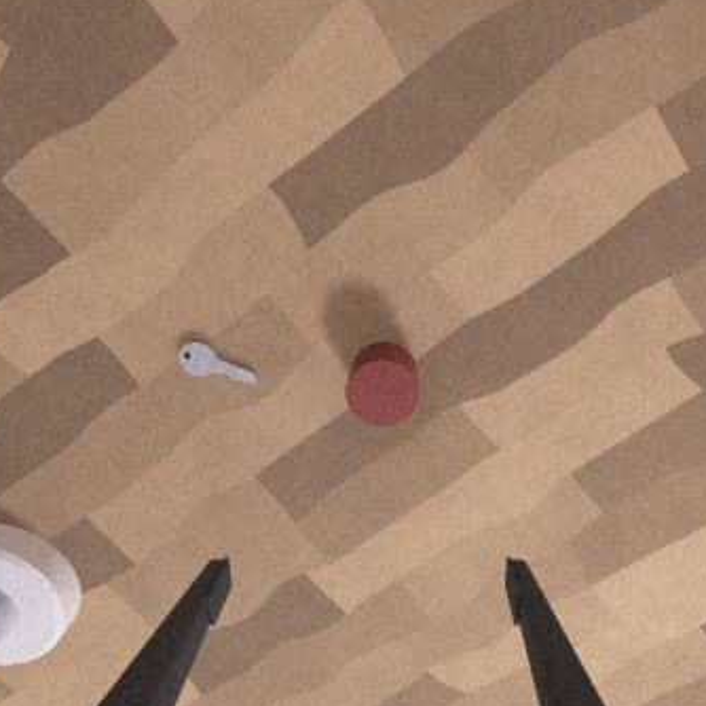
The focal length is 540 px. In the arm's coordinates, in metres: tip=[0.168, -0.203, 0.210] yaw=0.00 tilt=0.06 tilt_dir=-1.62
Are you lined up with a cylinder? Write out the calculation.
Cylinder: at (383, 385)
Where the gripper would land: (385, 391)
Gap right in the picture ≈ -0.001 m
Gap up in the picture ≈ 0.003 m
Picture right, in the arm's axes = (cos(yaw), sin(yaw)) = (cos(0.00), sin(0.00)) = (1.000, 0.000)
Picture up, in the arm's axes = (-sin(yaw), cos(yaw)) = (0.000, 1.000)
Move = gap right × picture right + gap up × picture up = -0.001 × (1.000, 0.000) + 0.003 × (0.000, 1.000) = (-0.001, 0.003) m
Goal = tip + move = (0.168, -0.203) + (-0.001, 0.003) = (0.167, -0.200) m
Distance to move = √((-0.001)² + 0.003²) = 0.003 m
Lined up (within 0.02 m)? 0.003 < 0.02, so yes
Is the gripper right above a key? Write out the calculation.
Key: at (212, 362)
Where the gripper would land: (385, 391)
Gap right in the picture ≈ -0.089 m
Gap up in the picture ≈ 0.006 m
Picture right, in the arm's axes = (cos(yaw), sin(yaw)) = (cos(0.00), sin(0.00)) = (1.000, 0.000)
Picture up, in the arm's axes = (-sin(yaw), cos(yaw)) = (0.000, 1.000)
Move = gap right × picture right + gap up × picture up = -0.089 × (1.000, 0.000) + 0.006 × (0.000, 1.000) = (-0.089, 0.006) m
Goal = tip + move = (0.168, -0.203) + (-0.089, 0.006) = (0.079, -0.197) m
Distance to move = √((-0.089)² + 0.006²) = 0.089 m
Lined up (within 0.02 m)? 0.089 ≥ 0.02, so no
